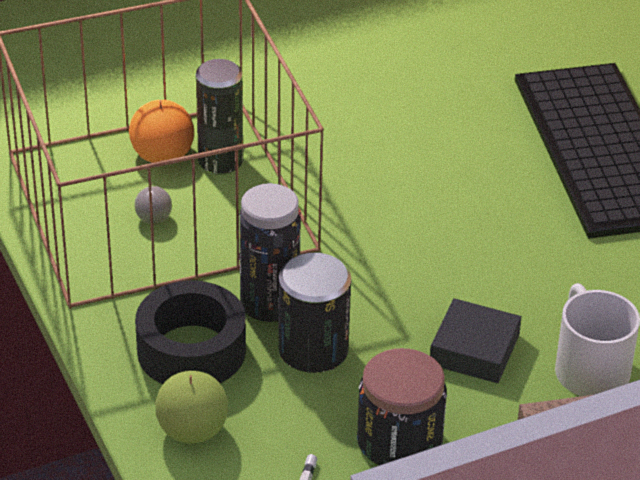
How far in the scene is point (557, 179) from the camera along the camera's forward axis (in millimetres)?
2337

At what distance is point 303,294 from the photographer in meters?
2.020

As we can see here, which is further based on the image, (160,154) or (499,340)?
(160,154)

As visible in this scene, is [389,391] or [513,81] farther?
[513,81]

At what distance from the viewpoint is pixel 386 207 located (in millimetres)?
2293

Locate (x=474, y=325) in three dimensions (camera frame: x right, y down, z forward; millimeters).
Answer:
(163, 90, 2107)

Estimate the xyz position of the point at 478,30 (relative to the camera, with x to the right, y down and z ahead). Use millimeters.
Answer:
(202, -268, 2558)

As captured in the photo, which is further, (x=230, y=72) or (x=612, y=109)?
(x=612, y=109)

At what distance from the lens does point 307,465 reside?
6.497 ft

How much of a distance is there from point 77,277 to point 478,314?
0.442 meters

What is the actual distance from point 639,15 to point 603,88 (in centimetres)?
19.3

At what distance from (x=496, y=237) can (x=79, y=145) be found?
1.665ft

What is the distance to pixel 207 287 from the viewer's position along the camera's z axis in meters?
2.116

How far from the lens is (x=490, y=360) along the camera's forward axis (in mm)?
2068

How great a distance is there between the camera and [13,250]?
2226 mm

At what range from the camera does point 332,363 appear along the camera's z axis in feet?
6.835

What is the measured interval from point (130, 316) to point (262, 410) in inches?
7.83
